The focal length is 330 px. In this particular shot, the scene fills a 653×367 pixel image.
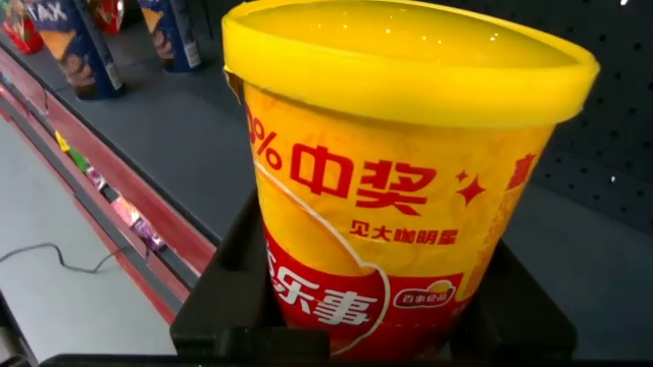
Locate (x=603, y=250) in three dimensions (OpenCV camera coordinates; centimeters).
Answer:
(26.3, 6.2, 31.8)

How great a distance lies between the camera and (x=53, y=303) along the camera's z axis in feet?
3.96

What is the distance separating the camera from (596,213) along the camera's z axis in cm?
35.3

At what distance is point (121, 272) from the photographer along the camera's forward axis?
1.26 metres

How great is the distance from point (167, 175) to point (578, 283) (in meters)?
0.41

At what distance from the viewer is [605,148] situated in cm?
32.0

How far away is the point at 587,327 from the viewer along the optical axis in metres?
0.26

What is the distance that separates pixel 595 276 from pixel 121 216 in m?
0.94

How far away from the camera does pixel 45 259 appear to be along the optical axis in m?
1.32

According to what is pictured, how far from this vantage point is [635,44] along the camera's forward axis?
0.27 metres

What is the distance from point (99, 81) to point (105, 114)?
4.7 centimetres

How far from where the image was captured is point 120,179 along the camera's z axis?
39.1 centimetres

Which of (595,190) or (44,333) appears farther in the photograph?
(44,333)

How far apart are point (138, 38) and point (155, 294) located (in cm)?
84.1

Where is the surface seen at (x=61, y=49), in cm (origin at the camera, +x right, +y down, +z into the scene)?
(-33.5, -17.2, 42.4)

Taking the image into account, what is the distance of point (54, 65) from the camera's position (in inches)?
22.31

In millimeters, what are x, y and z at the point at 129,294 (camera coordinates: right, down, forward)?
(-711, 397, 1210)

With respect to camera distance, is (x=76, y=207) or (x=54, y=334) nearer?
(x=54, y=334)

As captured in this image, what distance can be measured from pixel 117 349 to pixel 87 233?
1.768 ft

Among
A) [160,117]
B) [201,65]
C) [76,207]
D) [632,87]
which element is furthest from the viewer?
[76,207]

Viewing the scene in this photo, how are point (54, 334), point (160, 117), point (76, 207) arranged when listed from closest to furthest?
point (160, 117) → point (54, 334) → point (76, 207)

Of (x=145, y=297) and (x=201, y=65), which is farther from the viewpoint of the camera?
(x=145, y=297)

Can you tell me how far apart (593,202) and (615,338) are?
152 millimetres
